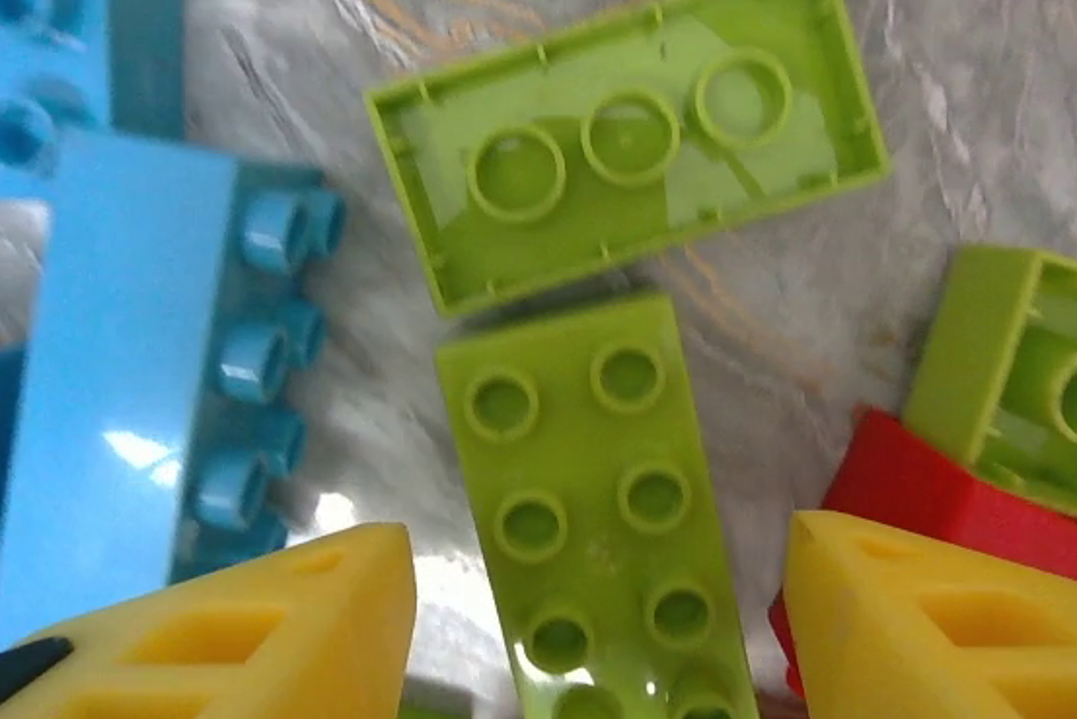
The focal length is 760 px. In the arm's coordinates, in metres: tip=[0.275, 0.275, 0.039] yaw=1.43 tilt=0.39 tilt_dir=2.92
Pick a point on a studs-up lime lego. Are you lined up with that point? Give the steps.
Studs-up lime lego: at (589, 478)
Spot straight below the gripper: (598, 537)
Gap right in the picture: about -0.001 m
Gap up in the picture: about 0.008 m
Picture right, in the arm's axes = (cos(yaw), sin(yaw)) = (cos(1.43), sin(1.43)) = (0.140, 0.990)
Picture up, in the arm's axes = (-sin(yaw), cos(yaw)) = (-0.990, 0.140)
Move = gap right * picture right + gap up * picture up = -0.001 * (0.140, 0.990) + 0.008 * (-0.990, 0.140) = (-0.008, 0.000) m
Goal = tip + move = (0.275, 0.275) + (-0.008, 0.000) = (0.267, 0.275) m
Distance to move = sqrt((-0.008)^2 + 0.000^2) = 0.008 m
Lined up (within 0.02 m)? 0.008 < 0.02, so yes
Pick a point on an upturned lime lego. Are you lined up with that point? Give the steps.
Upturned lime lego: at (628, 154)
Spot straight below the gripper: (598, 537)
Gap right in the picture: about 0.006 m
Gap up in the picture: about 0.050 m
Picture right, in the arm's axes = (cos(yaw), sin(yaw)) = (cos(1.43), sin(1.43)) = (0.140, 0.990)
Picture up, in the arm's axes = (-sin(yaw), cos(yaw)) = (-0.990, 0.140)
Move = gap right * picture right + gap up * picture up = 0.006 * (0.140, 0.990) + 0.050 * (-0.990, 0.140) = (-0.049, 0.013) m
Goal = tip + move = (0.275, 0.275) + (-0.049, 0.013) = (0.226, 0.288) m
Distance to move = sqrt((-0.049)^2 + 0.013^2) = 0.051 m
Lined up (within 0.02 m)? 0.051 >= 0.02, so no
